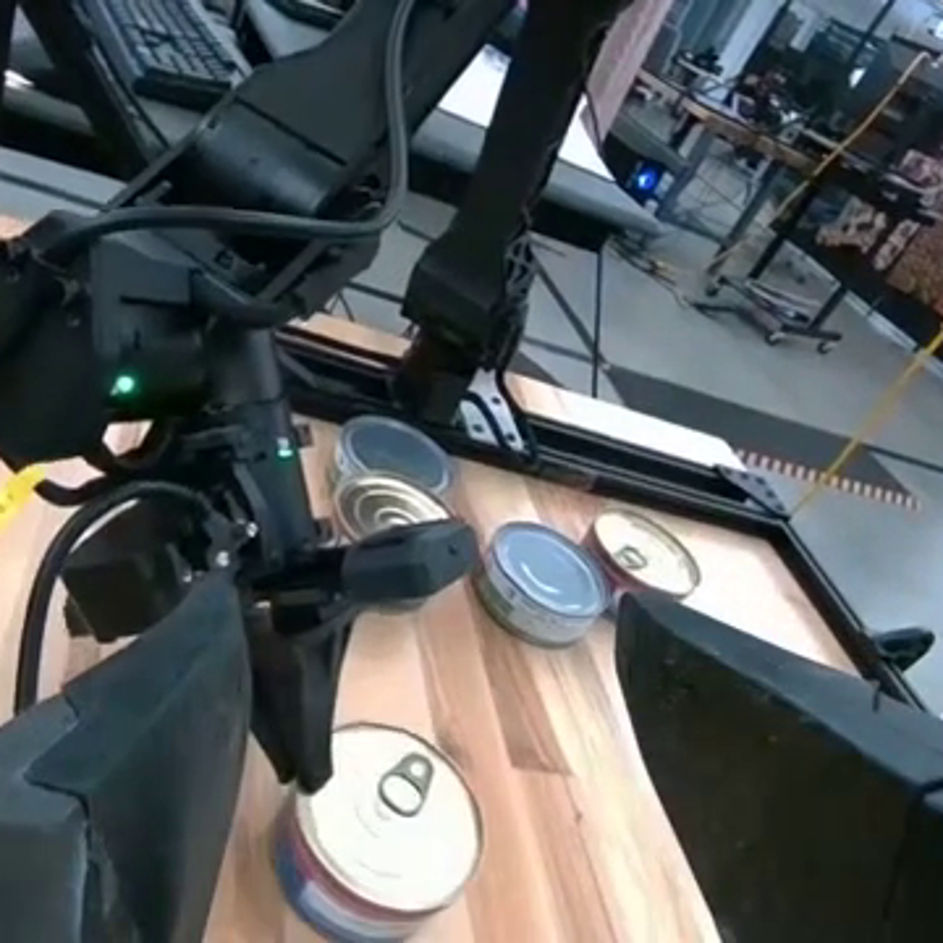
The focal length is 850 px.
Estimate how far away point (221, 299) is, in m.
0.289
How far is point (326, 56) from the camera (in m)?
0.317
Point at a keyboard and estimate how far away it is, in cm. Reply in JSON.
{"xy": [176, 61], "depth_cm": 90.8}
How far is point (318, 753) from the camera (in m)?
0.353
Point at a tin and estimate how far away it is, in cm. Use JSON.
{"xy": [373, 839], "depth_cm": 35.5}
